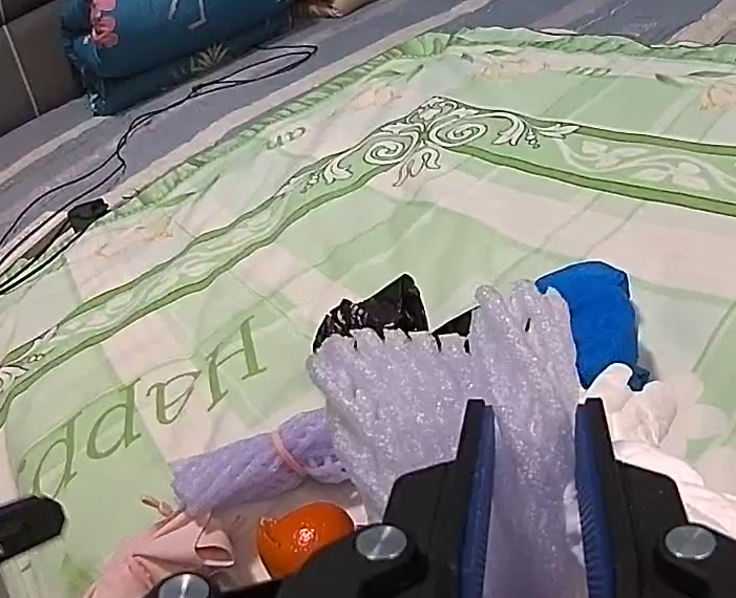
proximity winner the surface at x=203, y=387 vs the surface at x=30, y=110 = The surface at x=203, y=387
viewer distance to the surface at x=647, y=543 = 7.7cm
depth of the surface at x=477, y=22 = 128.9cm
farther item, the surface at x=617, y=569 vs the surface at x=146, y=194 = The surface at x=146, y=194
